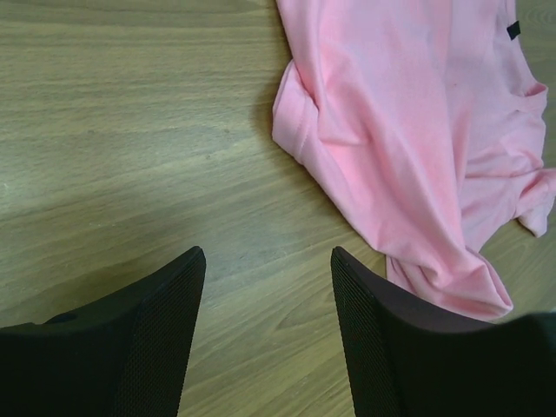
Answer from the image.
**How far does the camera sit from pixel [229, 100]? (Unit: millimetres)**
About 211 millimetres from the camera.

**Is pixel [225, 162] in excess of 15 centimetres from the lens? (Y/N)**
Y

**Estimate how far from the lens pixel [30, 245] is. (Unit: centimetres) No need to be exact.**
16 centimetres or so.

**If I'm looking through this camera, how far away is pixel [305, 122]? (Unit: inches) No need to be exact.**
Approximately 9 inches.

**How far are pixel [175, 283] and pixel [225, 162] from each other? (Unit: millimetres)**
Best guess: 112 millimetres.

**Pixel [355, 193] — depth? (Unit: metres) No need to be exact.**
0.27 metres.

